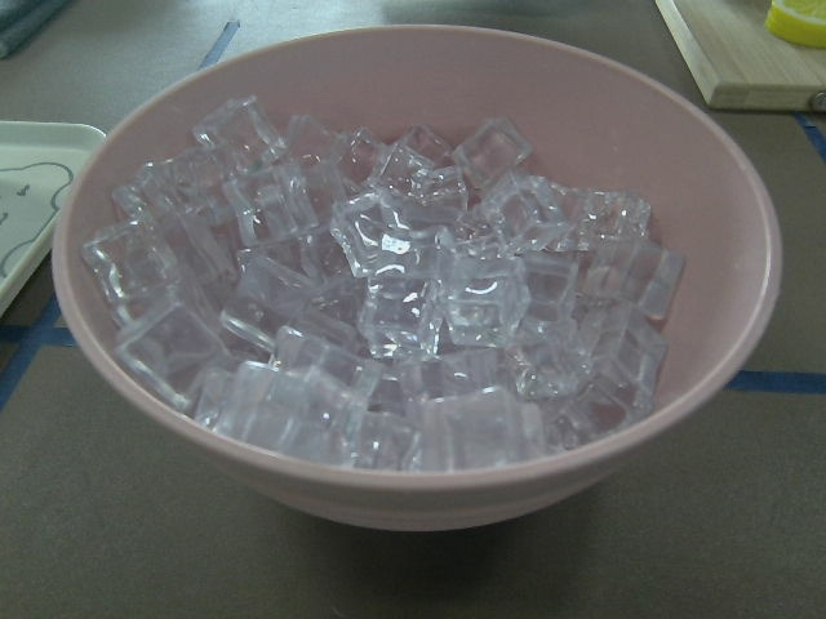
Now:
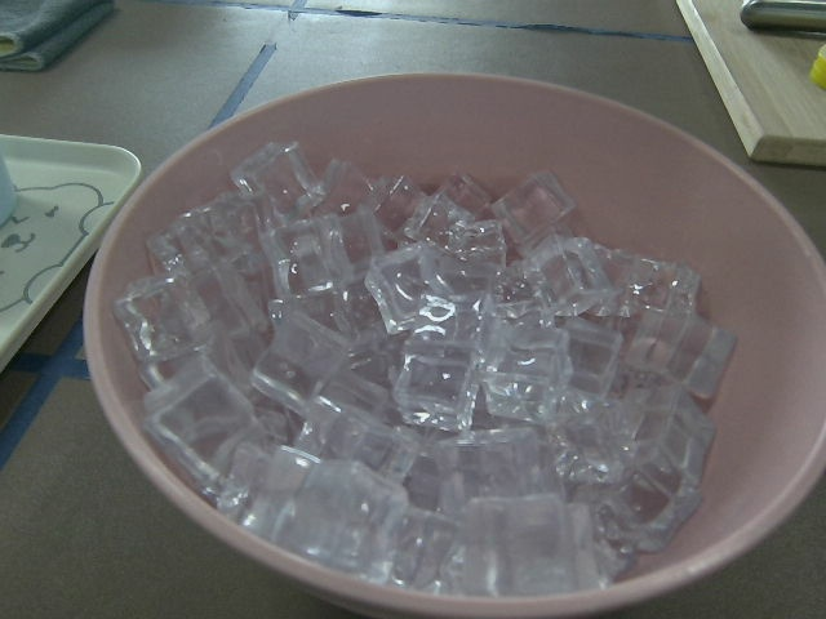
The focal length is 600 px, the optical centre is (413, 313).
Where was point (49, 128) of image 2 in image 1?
[16, 112]
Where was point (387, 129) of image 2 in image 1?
[346, 83]
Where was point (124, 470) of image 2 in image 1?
[108, 426]
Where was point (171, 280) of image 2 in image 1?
[135, 223]
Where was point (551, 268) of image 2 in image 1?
[510, 208]
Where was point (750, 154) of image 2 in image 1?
[708, 102]
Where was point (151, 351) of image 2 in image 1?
[120, 293]
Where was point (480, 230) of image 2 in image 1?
[440, 177]
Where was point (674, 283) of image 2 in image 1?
[624, 212]
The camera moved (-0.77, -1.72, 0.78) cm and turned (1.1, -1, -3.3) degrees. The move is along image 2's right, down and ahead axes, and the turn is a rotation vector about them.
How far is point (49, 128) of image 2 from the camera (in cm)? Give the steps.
Match in image 1: (16, 112)
Lens distortion: small
Without the rotation = (16, 112) rotated by (-1.1, 1, 3.3) degrees = (45, 105)
Disparity in y = 105 - 128 = -23 px
Pixels from centre = 105 - 313 = -208 px
Depth = (focal length * move down - pixels from centre * move ahead) / disparity = (600 * (-1.72) - (-208) * 0.78) / (-23) = (-1032 - (-162.24)) / (-23) = -869.76 / (-23) = 37.8 cm
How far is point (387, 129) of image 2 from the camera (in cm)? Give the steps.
Match in image 1: (346, 83)
Lens distortion: small
Without the rotation = (346, 83) rotated by (-1.1, 1, 3.3) degrees = (370, 93)
Disparity in y = 93 - 129 = -36 px
Pixels from centre = 93 - 313 = -220 px
Depth = (focal length * move down - pixels from centre * move ahead) / disparity = (600 * (-1.72) - (-220) * 0.78) / (-36) = (-1032 - (-171.6)) / (-36) = -860.4 / (-36) = 23.9 cm
